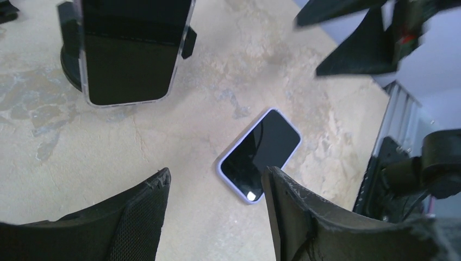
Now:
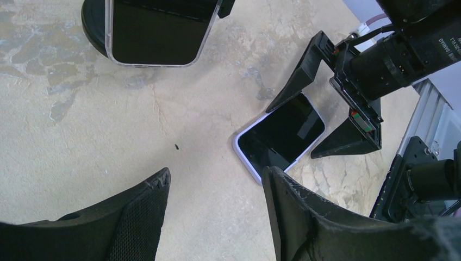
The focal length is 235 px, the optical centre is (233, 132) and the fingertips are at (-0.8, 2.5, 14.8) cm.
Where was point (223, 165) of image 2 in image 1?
[205, 184]
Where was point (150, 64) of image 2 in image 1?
[126, 103]
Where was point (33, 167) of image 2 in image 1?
[23, 207]
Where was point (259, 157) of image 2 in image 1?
[239, 174]
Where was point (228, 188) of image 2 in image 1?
[211, 206]
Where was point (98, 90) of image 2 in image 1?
[81, 127]
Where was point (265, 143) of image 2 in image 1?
[244, 160]
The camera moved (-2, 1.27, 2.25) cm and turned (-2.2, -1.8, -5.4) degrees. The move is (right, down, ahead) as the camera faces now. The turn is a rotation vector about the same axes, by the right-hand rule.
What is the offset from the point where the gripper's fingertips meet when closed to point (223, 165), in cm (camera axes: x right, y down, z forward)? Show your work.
Match in image 1: (205, 184)
Lens distortion: small
Without the rotation = (205, 184) rotated by (2.2, 1.8, 5.4) degrees = (208, 172)
Disparity in x = 208 - 223 = -15 px
Pixels from centre = 208 - 233 = -25 px
Depth = (focal length * move right - pixels from centre * move ahead) / disparity = (235 * (-2) - (-25) * 2.25) / (-15) = (-470 - (-56.25)) / (-15) = -413.75 / (-15) = 27.6 cm
Right of the camera = (x - centre x) * depth / focal length = (223 - 233) * 27.6 / 235 = -1.2 cm
Down from the camera = (y - centre y) * depth / focal length = (165 - 132) * 27.6 / 235 = 3.9 cm
Offset = (right, down, depth) - fingertips = (-1.2, 3.9, 27.6) - (-0.8, 2.5, 14.8) = (-0.4, 1.4, 12.8) cm
Between the fingers? no
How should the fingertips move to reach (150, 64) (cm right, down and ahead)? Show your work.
Match in image 1: (126, 103)
Lens distortion: small
Without the rotation = (126, 103) rotated by (2.2, 1.8, 5.4) degrees = (138, 85)
Disparity in y = 85 - 64 = 21 px
Pixels from centre = 85 - 132 = -47 px
Depth = (focal length * move down - pixels from centre * move ahead) / disparity = (235 * 1.27 - (-47) * 2.25) / 21 = (298.45 - (-105.75)) / 21 = 404.2 / 21 = 19.2 cm
Right of the camera = (x - centre x) * depth / focal length = (150 - 233) * 19.2 / 235 = -6.8 cm
Down from the camera = (y - centre y) * depth / focal length = (64 - 132) * 19.2 / 235 = -5.6 cm
Offset = (right, down, depth) - fingertips = (-6.8, -5.6, 19.2) - (-0.8, 2.5, 14.8) = (-6.0, -8.1, 4.4) cm
Between the fingers? no
